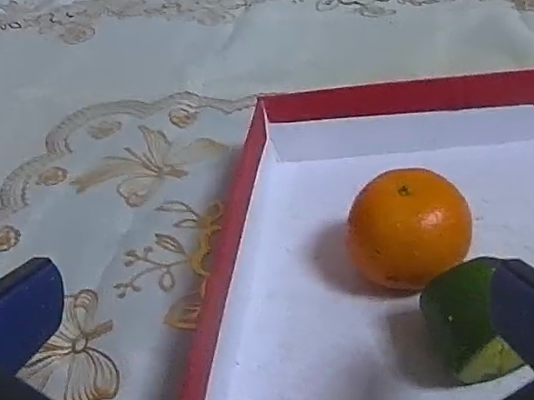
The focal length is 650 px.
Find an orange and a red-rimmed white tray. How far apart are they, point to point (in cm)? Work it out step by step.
Orange: pixel (410, 222), depth ≈ 20.7 cm
Red-rimmed white tray: pixel (298, 351), depth ≈ 20.5 cm
Gap in the image plane ≈ 5.7 cm
Depth gap = 20.7 - 20.5 = 0.2 cm
Total distance = sqrt(gap in the image plane^2 + depth gap^2) = sqrt(5.7^2 + 0.2^2) = 5.7 cm
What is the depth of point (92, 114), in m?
0.385
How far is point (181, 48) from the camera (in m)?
0.459
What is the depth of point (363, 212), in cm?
21.5
